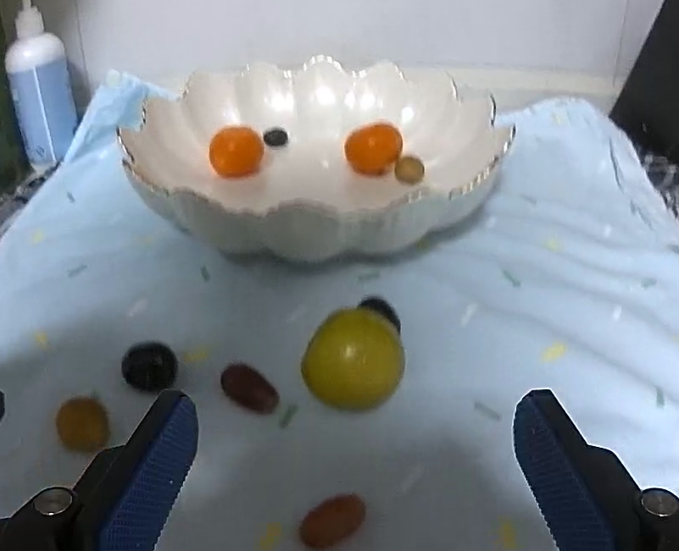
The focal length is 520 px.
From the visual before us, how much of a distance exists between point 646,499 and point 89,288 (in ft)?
1.04

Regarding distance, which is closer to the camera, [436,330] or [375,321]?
[375,321]

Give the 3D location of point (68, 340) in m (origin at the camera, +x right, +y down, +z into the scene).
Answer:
(-0.156, 0.039, 0.271)

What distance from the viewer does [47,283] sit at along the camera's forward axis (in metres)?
0.31

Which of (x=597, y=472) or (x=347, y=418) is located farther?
(x=347, y=418)

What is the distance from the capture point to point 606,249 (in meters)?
0.35

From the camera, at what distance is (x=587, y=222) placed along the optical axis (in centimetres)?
37.4

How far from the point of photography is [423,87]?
0.44 meters

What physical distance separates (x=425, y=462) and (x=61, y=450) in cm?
17.1

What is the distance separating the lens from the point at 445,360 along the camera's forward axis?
26.6 cm

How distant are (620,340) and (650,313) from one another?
40 mm

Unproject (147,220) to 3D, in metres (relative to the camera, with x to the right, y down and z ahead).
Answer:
(-0.143, -0.040, 0.370)

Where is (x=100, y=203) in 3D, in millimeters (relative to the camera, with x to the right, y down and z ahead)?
(-195, -57, 392)

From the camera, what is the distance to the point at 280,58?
0.48 meters

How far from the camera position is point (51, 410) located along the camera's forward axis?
0.764 ft

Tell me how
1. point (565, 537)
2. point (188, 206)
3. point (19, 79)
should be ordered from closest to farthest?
point (565, 537), point (188, 206), point (19, 79)

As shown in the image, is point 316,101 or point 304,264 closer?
point 304,264

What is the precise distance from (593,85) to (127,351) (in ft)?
1.81

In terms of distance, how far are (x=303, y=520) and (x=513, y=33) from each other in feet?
1.64

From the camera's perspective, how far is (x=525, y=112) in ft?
1.66

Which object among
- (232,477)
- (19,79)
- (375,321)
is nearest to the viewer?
(232,477)

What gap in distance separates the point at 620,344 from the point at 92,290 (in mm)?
321

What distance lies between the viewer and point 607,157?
443 millimetres
